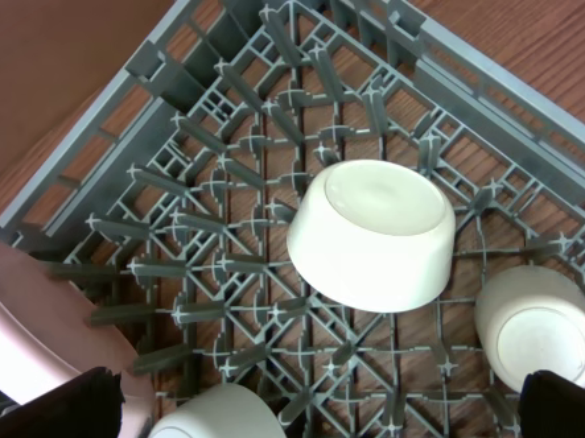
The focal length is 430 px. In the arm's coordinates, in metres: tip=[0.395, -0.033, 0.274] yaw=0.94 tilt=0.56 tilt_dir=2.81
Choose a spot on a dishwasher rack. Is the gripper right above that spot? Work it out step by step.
Dishwasher rack: pixel (231, 132)
Where the gripper would land: (382, 310)
Gap right in the image ≈ -0.143 m
Gap up in the image ≈ 0.168 m
Image right, in the arm's axes = (cos(yaw), sin(yaw)) = (cos(0.94), sin(0.94)) = (0.590, 0.808)
Image up, in the arm's axes = (-sin(yaw), cos(yaw)) = (-0.808, 0.590)
Move = gap right × image right + gap up × image up = -0.143 × (0.590, 0.808) + 0.168 × (-0.808, 0.590) = (-0.220, -0.016) m
Target = tip + move = (0.395, -0.033) + (-0.220, -0.016) = (0.175, -0.049) m
Distance to move = √((-0.220)² + (-0.016)²) = 0.221 m
Lined up (within 0.02 m)? 0.221 ≥ 0.02, so no
